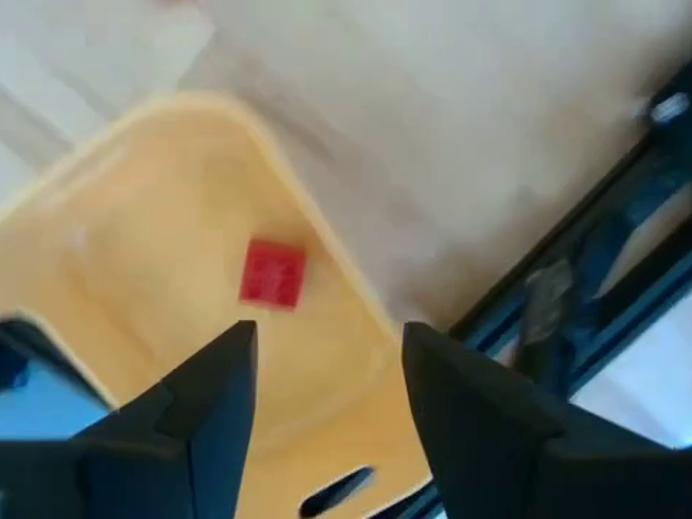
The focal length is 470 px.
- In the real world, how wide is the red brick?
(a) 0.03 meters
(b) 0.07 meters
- a
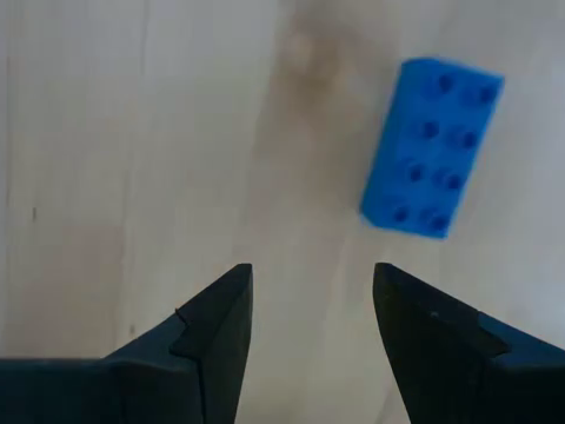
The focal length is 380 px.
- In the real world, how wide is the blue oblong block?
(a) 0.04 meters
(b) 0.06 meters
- a
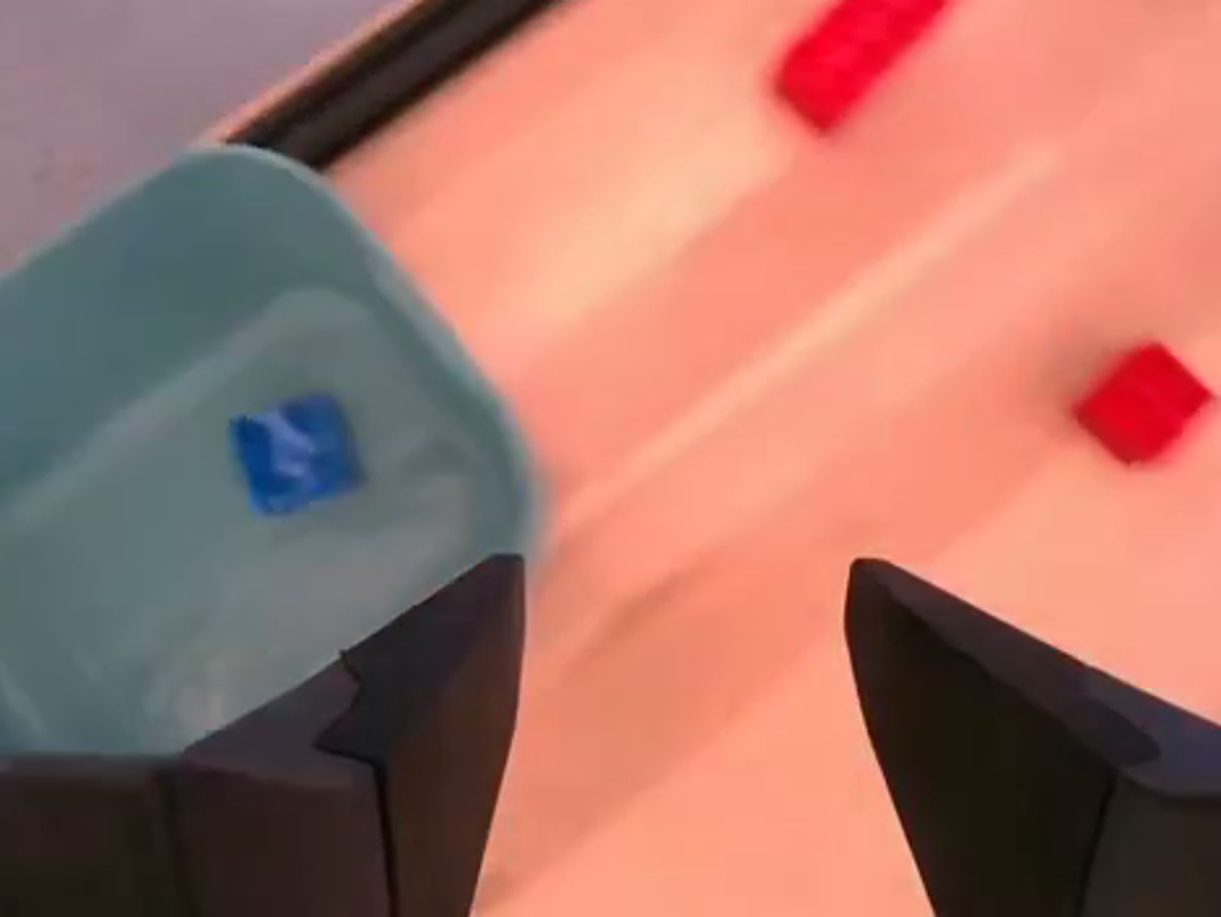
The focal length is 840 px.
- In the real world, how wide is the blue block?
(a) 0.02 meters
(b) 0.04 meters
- b
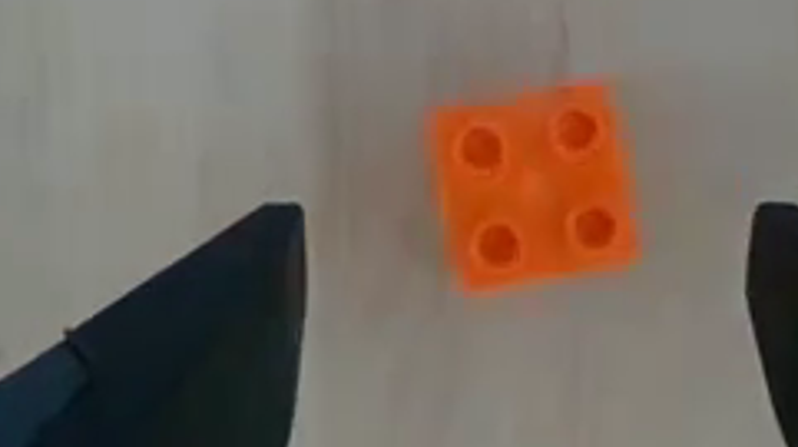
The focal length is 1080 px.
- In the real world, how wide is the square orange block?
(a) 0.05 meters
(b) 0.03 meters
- b
